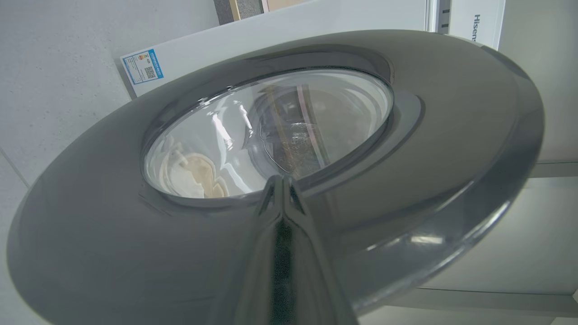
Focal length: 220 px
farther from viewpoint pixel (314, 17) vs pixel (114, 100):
Pixel (114, 100).
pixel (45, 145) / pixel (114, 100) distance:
20.7 centimetres.
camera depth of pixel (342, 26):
40.6 centimetres.
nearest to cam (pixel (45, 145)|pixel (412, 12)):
Pixel (412, 12).
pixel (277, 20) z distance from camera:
42.5 centimetres.
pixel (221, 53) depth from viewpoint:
47.1 centimetres.
